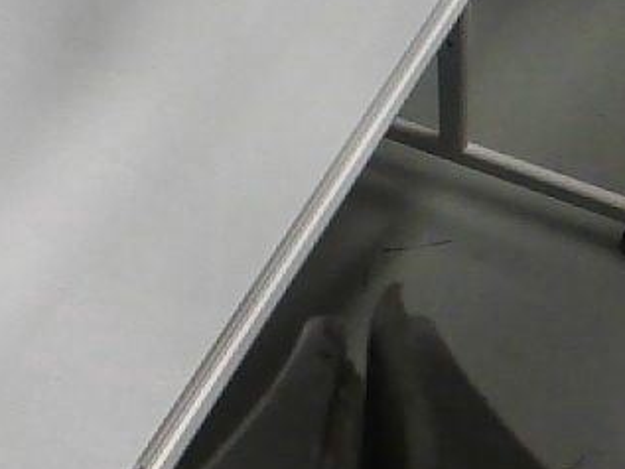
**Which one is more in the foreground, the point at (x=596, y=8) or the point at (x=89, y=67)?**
The point at (x=89, y=67)

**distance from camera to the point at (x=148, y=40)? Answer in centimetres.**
43.0 cm

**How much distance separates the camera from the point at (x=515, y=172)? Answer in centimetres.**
132.3 cm

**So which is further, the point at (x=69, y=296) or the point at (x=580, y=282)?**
The point at (x=580, y=282)

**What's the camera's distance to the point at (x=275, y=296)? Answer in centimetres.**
48.0 cm

